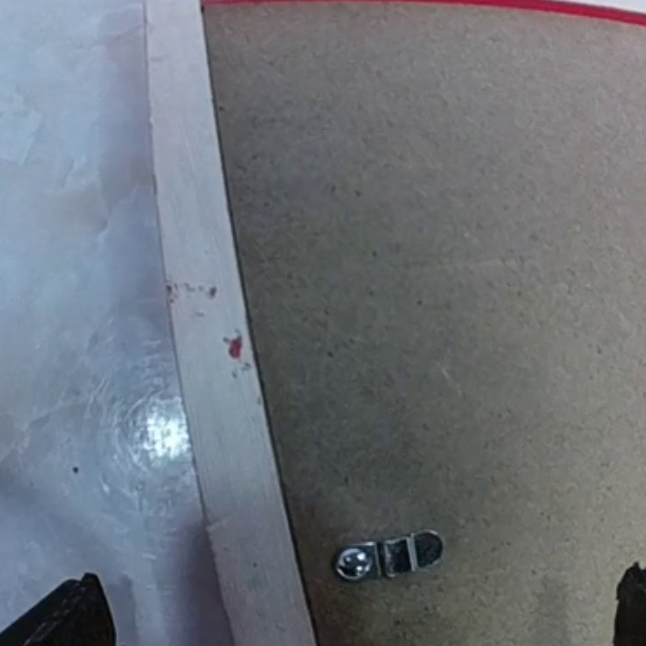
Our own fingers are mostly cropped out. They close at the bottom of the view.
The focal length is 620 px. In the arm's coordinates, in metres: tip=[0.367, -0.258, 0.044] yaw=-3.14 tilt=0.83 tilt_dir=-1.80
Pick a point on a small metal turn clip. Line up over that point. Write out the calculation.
Small metal turn clip: pixel (389, 558)
Where the gripper would land: (327, 599)
Error right in the picture ≈ 0.014 m
Error up in the picture ≈ 0.009 m
Picture right, in the arm's axes = (cos(yaw), sin(yaw)) = (cos(-3.14), sin(-3.14)) = (-1.000, -0.002)
Picture up, in the arm's axes = (-sin(yaw), cos(yaw)) = (0.002, -1.000)
Move = error right * picture right + error up * picture up = 0.014 * (-1.000, -0.002) + 0.009 * (0.002, -1.000) = (-0.014, -0.009) m
New position = tip + move = (0.367, -0.258) + (-0.014, -0.009) = (0.353, -0.267) m
Length of the move = sqrt((-0.014)^2 + (-0.009)^2) = 0.017 m
Lined up before the move (within 0.02 m)? 0.017 < 0.02, so yes
